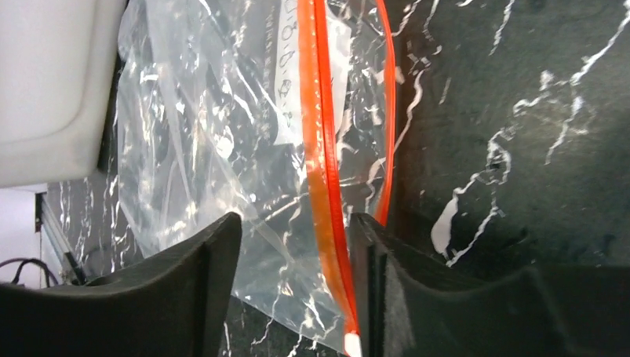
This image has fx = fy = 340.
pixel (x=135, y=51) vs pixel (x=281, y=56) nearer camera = Pixel (x=281, y=56)
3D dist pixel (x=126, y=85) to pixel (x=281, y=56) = 10.1 in
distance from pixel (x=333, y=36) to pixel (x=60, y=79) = 12.8 in
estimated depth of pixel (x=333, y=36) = 7.4 in
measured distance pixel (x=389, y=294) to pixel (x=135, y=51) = 15.1 in
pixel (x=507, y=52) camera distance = 5.2 in
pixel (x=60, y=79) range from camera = 13.9 in
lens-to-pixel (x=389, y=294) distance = 3.6 in
